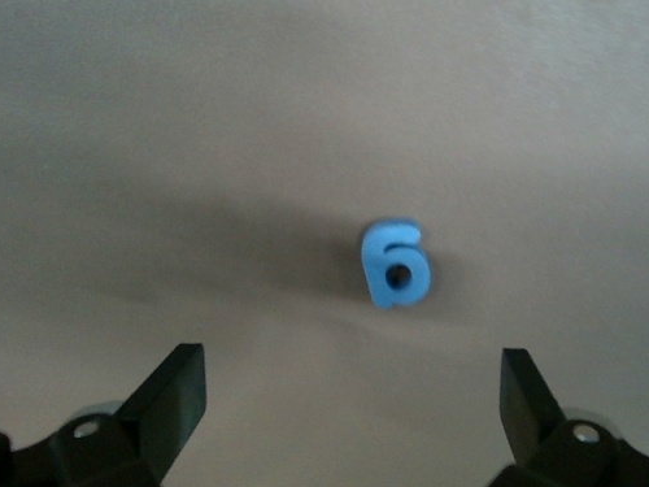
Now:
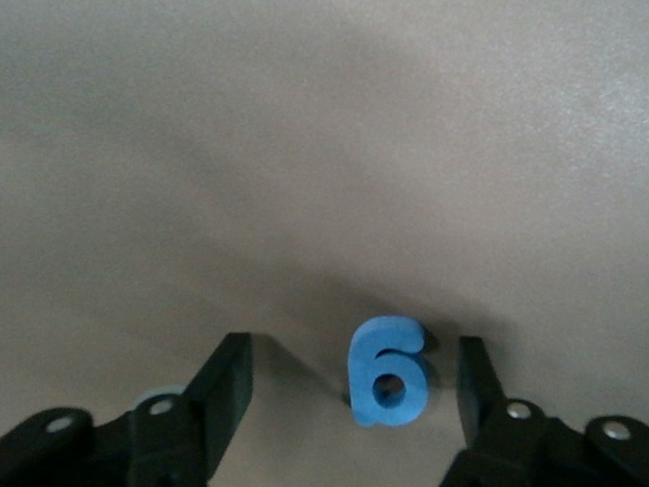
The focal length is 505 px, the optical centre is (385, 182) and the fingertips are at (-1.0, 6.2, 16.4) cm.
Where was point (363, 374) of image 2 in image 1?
[376, 267]
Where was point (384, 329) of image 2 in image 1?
[387, 228]
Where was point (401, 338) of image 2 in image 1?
[402, 234]
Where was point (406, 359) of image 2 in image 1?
[409, 250]
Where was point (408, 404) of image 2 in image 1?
[416, 286]
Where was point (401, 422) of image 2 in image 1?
[413, 302]
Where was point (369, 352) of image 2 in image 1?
[377, 249]
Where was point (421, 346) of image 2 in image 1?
[419, 238]
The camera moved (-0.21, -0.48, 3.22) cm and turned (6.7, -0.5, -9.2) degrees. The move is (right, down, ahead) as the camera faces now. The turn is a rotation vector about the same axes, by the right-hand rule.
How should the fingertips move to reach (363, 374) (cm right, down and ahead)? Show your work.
Match in image 1: (376, 267)
Lens distortion: small
Without the rotation = (376, 267) rotated by (-6.7, 0.5, 9.2) degrees = (362, 327)
Shift in y = 327 − 374 = -47 px
Pixels from centre = 327 − 182 = 145 px
Depth = (focal length × move down − pixels from centre × move ahead) / shift = (505 × (-0.48) − 145 × 3.22) / (-47) = (-242.4 − 466.9) / (-47) = -709.3 / (-47) = 15.1 cm
Right of the camera = (x − centre x) × depth / focal length = (363 − 385) × 15.1 / 505 = -0.7 cm
Down from the camera = (y − centre y) × depth / focal length = (374 − 182) × 15.1 / 505 = 5.7 cm
Offset = (right, down, depth) − fingertips = (-0.7, 5.7, 15.1) − (-1.0, 6.2, 16.4) = (0.3, -0.5, -1.3) cm
Would the fingertips close on that exact spot? yes
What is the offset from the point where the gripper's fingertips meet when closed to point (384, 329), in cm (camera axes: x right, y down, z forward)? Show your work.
Match in image 1: (387, 228)
Lens distortion: small
Without the rotation = (387, 228) rotated by (-6.7, 0.5, 9.2) degrees = (379, 288)
Shift in y = 288 − 329 = -41 px
Pixels from centre = 288 − 182 = 106 px
Depth = (focal length × move down − pixels from centre × move ahead) / shift = (505 × (-0.48) − 106 × 3.22) / (-41) = (-242.4 − 341.32) / (-41) = -583.72 / (-41) = 14.2 cm
Right of the camera = (x − centre x) × depth / focal length = (384 − 385) × 14.2 / 505 = 0.0 cm
Down from the camera = (y − centre y) × depth / focal length = (329 − 182) × 14.2 / 505 = 4.1 cm
Offset = (right, down, depth) − fingertips = (0.0, 4.1, 14.2) − (-1.0, 6.2, 16.4) = (1.0, -2.1, -2.2) cm
Would the fingertips close on that exact spot? no
